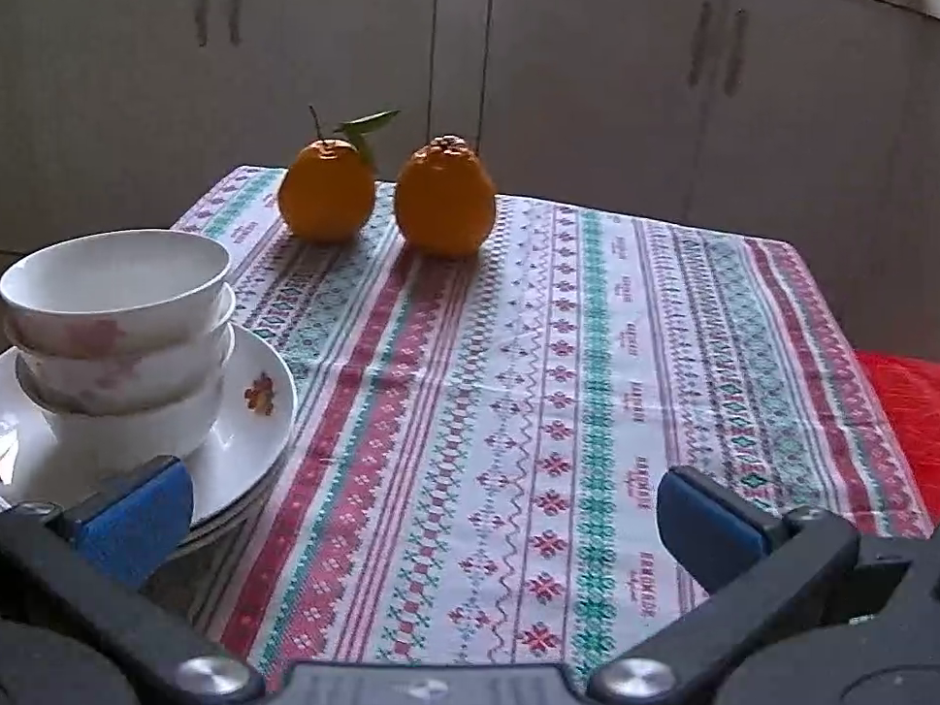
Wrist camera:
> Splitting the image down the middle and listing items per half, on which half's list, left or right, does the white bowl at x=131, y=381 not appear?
Right.
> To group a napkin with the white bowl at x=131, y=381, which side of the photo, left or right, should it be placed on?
Left.
